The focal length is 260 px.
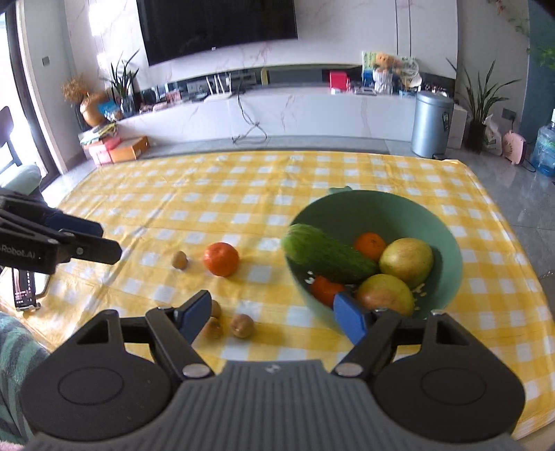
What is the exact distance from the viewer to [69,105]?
1.90 m

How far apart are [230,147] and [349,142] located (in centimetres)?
80.6

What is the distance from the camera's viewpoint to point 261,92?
1677mm

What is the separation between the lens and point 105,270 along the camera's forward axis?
1.244 ft

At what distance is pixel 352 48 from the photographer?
1.43 meters

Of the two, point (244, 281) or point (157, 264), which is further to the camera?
point (157, 264)

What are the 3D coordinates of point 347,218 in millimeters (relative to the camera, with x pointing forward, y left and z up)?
(338, -99, 21)

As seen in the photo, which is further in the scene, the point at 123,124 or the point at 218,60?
the point at 123,124

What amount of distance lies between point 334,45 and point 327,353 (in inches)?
75.34

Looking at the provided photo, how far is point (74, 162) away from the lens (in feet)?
7.22

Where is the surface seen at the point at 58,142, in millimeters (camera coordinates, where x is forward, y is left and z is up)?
(1939, 2304, 979)

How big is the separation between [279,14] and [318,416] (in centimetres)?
194.6

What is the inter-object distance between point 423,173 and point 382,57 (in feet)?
4.79

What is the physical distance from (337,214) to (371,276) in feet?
0.32

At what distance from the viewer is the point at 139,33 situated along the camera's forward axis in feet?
4.88

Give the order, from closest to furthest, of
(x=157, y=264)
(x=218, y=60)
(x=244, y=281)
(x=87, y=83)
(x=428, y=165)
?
(x=244, y=281) → (x=157, y=264) → (x=428, y=165) → (x=218, y=60) → (x=87, y=83)

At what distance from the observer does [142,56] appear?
5.430ft

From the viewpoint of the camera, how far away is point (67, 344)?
52 mm

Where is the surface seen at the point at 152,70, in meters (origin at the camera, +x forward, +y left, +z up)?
(1.755, 1.057, 1.423)

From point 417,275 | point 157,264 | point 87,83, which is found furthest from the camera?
point 87,83

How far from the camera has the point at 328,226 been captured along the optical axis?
33.5 centimetres

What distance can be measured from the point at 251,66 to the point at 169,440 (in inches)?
82.42
